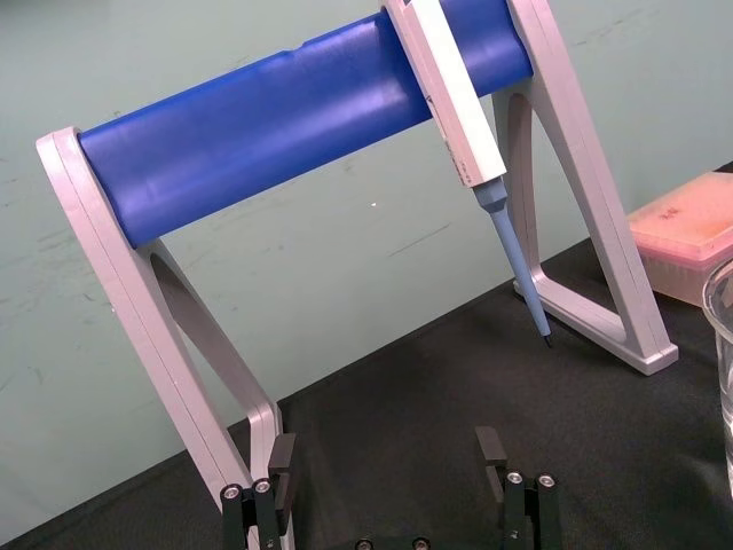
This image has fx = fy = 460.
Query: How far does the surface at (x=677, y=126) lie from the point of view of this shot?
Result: 798mm or so.
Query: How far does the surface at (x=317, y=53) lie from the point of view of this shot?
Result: 259mm or so.
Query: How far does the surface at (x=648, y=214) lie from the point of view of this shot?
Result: 337mm or so.
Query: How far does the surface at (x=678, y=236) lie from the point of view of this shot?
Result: 297mm or so.
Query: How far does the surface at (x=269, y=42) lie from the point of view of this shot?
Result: 588mm or so.
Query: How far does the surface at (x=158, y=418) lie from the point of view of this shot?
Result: 693mm or so.
